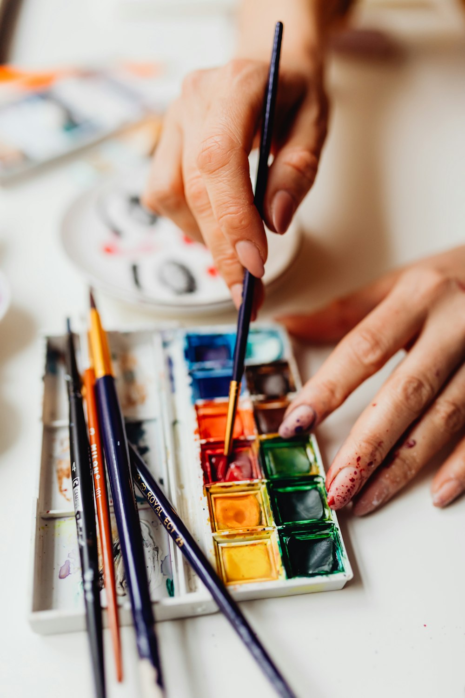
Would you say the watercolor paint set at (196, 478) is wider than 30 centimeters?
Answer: no
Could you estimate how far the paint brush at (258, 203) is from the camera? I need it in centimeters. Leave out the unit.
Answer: 31.6
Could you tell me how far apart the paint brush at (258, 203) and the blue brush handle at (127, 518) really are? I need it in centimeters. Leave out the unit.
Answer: 12.6
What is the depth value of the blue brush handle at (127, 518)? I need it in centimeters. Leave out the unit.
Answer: 28.1
